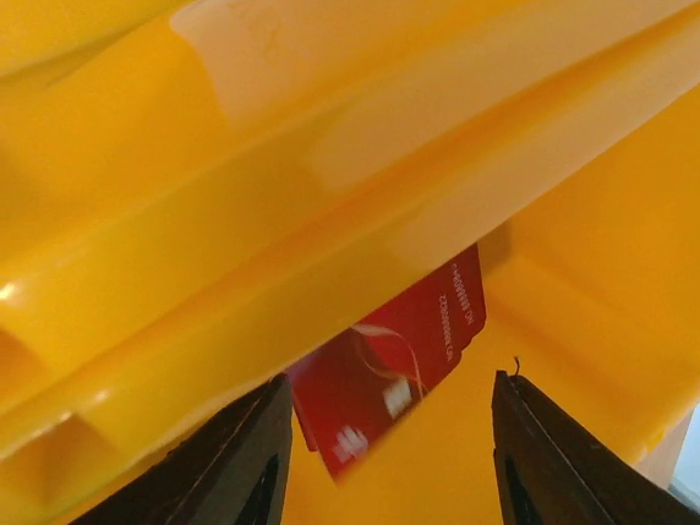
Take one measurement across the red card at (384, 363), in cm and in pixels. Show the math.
True span ~ 6.5 cm
Edge pixels: (303, 430), (481, 286)
Apparent span = sqrt((481 - 303)**2 + (430 - 286)**2) = 229 px
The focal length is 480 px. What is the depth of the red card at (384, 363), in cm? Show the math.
Depth = focal length * true span / apparent span = 480 * 6.5 / 229 = 13.6 cm
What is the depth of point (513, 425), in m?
0.087
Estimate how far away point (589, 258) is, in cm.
14.5
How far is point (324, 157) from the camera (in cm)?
4.1
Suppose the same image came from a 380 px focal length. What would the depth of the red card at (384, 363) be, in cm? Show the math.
Depth = focal length * true span / apparent span = 380 * 6.5 / 229 = 10.8 cm
